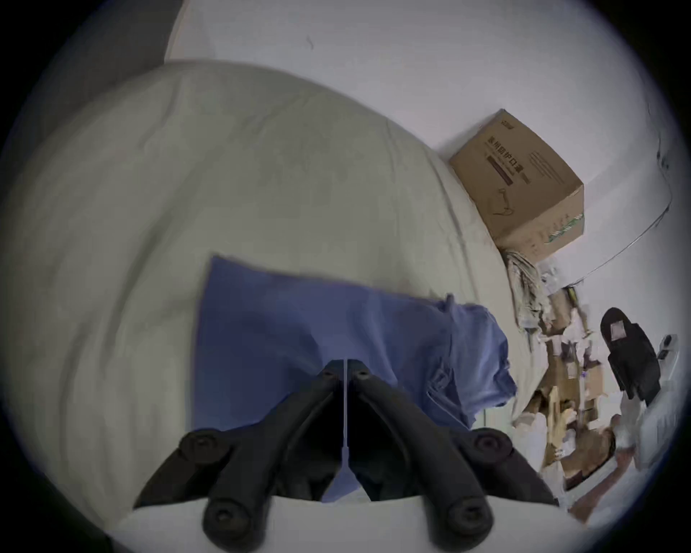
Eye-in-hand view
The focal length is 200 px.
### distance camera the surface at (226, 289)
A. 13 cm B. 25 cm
A. 13 cm

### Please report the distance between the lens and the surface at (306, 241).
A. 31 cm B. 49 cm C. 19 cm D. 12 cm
C. 19 cm

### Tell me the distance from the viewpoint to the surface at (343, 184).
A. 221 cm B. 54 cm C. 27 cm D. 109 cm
C. 27 cm

